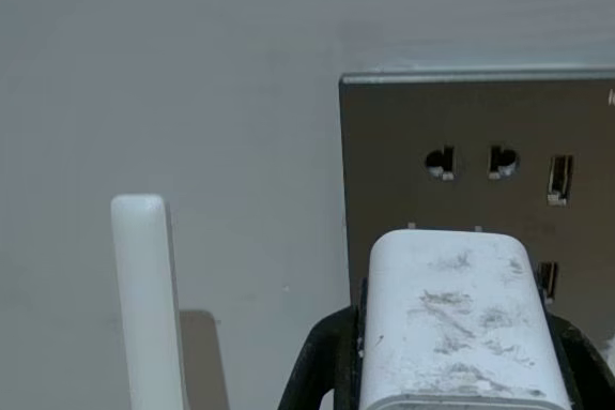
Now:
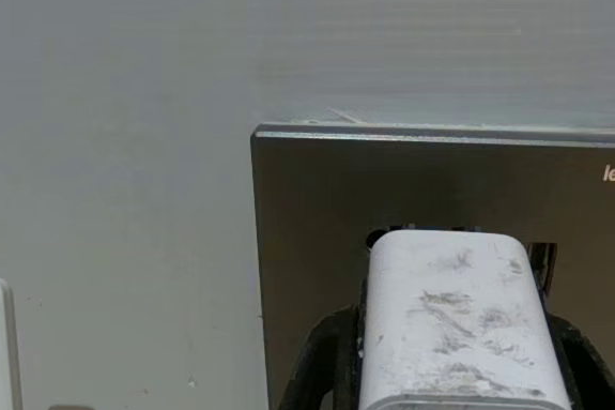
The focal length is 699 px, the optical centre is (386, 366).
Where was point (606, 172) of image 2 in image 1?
[611, 96]
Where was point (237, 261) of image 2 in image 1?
[324, 185]
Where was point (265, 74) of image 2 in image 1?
[346, 35]
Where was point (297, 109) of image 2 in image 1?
[370, 61]
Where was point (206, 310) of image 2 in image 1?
[299, 226]
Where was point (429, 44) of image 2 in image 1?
[470, 5]
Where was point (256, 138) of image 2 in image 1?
[342, 84]
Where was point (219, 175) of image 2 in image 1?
[311, 116]
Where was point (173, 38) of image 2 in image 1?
[277, 11]
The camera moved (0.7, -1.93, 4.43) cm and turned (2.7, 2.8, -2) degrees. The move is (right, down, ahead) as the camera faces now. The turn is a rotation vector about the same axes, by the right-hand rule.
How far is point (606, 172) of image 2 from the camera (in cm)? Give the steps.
Same point in image 1: (611, 96)
Lens distortion: small
Without the rotation = (611, 96) rotated by (-2.7, -2.8, 2) degrees = (579, 144)
Disparity in y = 144 − 172 = -28 px
Pixels from centre = 144 − 366 = -222 px
Depth = (focal length × move down − pixels from centre × move ahead) ÷ disparity = (699 × (-1.93) − (-222) × 4.43) ÷ (-28) = (-1349.07 − (-983.46)) ÷ (-28) = -365.61 ÷ (-28) = 13.1 cm
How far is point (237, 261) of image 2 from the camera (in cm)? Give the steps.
Same point in image 1: (324, 185)
Lens distortion: small
Without the rotation = (324, 185) rotated by (-2.7, -2.8, 2) degrees = (296, 216)
Disparity in x = 296 − 237 = 59 px
Pixels from centre = 296 − 386 = -90 px
Depth = (focal length × move right − pixels from centre × move ahead) ÷ disparity = (699 × 0.7 − (-90) × 4.43) ÷ 59 = (489.3 − (-398.7)) ÷ 59 = 888 ÷ 59 = 15.1 cm
